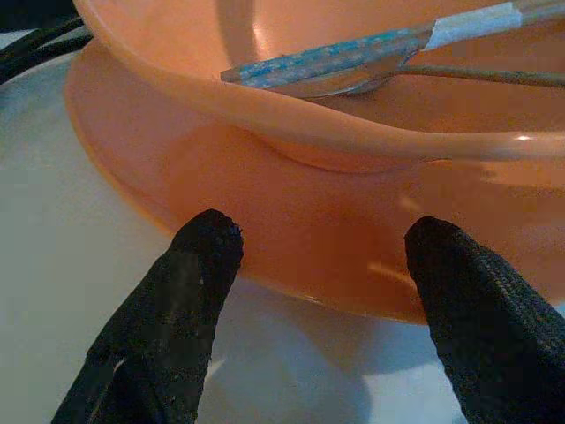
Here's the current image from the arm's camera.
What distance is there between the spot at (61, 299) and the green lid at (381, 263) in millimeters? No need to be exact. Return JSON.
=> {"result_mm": null}
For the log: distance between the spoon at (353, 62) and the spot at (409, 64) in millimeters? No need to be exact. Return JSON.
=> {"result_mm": 31}
